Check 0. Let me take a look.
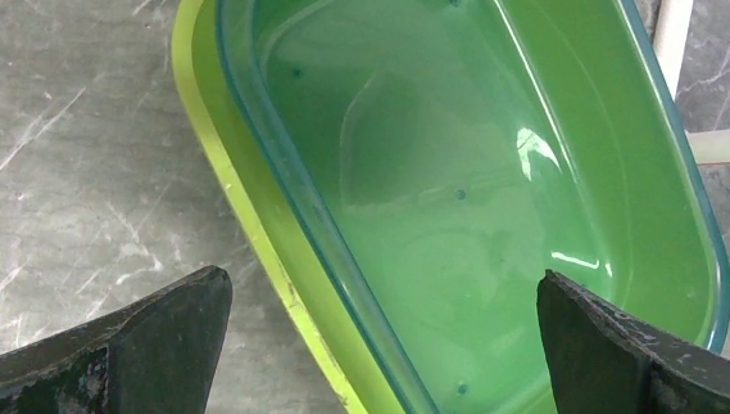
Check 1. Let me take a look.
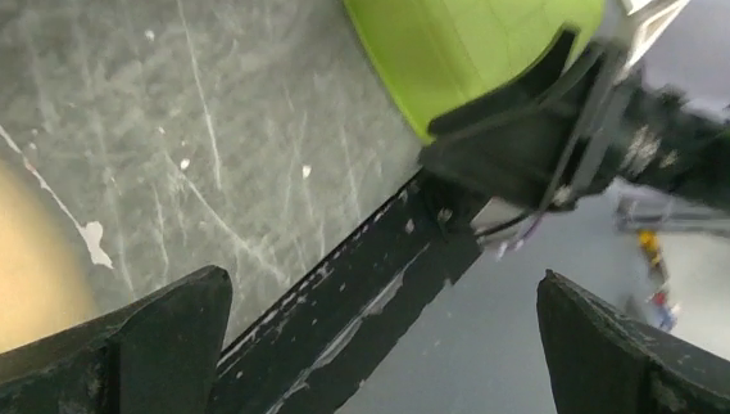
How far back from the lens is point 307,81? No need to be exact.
49 cm
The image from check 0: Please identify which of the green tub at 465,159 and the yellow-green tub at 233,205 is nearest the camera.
the yellow-green tub
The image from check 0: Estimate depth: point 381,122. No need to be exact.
36 cm
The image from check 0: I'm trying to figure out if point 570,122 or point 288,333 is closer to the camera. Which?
point 288,333
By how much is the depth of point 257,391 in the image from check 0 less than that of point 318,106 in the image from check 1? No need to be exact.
16 cm
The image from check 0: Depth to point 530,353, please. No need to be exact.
40 cm
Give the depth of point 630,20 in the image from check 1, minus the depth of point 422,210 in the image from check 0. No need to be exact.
-7 cm
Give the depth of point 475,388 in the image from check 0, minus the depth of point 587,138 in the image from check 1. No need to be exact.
8 cm
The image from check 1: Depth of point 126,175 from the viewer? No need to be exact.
40 cm
